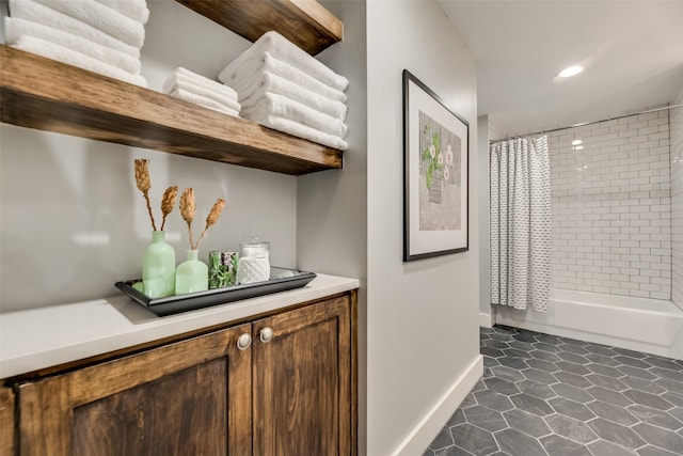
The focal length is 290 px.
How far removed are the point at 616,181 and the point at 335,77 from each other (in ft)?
12.5

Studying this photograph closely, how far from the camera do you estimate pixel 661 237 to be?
304 cm

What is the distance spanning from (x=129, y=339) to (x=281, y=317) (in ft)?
1.23

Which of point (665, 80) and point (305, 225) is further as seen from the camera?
point (665, 80)

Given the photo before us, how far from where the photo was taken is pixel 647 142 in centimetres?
313

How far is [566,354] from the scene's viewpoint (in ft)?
8.57

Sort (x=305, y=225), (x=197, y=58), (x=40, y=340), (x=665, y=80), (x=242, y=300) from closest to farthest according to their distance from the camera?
(x=40, y=340) → (x=242, y=300) → (x=197, y=58) → (x=305, y=225) → (x=665, y=80)

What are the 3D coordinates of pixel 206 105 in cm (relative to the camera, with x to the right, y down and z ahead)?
(-39, -35, 84)

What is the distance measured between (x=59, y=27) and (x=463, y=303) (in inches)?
86.8

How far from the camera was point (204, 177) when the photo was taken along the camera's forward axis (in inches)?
42.4

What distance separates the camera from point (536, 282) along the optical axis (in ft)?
10.2

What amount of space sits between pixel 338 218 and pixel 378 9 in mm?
869

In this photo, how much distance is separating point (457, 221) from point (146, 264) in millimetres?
1638

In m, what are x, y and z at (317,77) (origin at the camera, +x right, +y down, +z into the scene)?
(-0.09, -0.57, 1.12)

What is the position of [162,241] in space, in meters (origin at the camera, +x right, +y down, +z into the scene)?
(-0.48, 0.04, 0.79)

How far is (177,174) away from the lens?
1014 mm

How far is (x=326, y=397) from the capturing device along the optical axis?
100 centimetres

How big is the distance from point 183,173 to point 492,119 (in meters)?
3.40

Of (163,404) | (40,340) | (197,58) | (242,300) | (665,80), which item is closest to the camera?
(40,340)

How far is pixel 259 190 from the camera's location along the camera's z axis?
49.3 inches

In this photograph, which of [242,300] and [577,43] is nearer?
[242,300]

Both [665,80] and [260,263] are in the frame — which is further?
[665,80]

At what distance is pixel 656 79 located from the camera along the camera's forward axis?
2457mm
